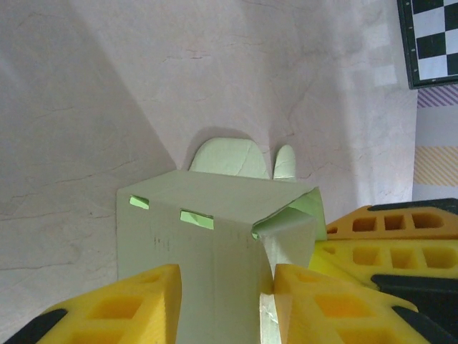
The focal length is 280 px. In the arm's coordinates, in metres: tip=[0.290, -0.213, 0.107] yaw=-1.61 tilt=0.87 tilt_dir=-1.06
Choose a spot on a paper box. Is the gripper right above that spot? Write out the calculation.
Paper box: pixel (226, 227)
Going straight down, the gripper lands at: (227, 279)
Error right in the image: about 0.002 m
Error up in the image: about 0.017 m
Image right, in the arm's axes = (cos(yaw), sin(yaw)) = (cos(-1.61), sin(-1.61)) = (-0.039, -0.999)
Image up, in the arm's axes = (-sin(yaw), cos(yaw)) = (0.999, -0.039)
Move = error right * image right + error up * image up = 0.002 * (-0.039, -0.999) + 0.017 * (0.999, -0.039) = (0.017, -0.003) m
New position = tip + move = (0.290, -0.213) + (0.017, -0.003) = (0.307, -0.216) m
Length of the move = sqrt(0.017^2 + (-0.003)^2) = 0.017 m
Lined up (within 0.02 m)? 0.017 < 0.02, so yes
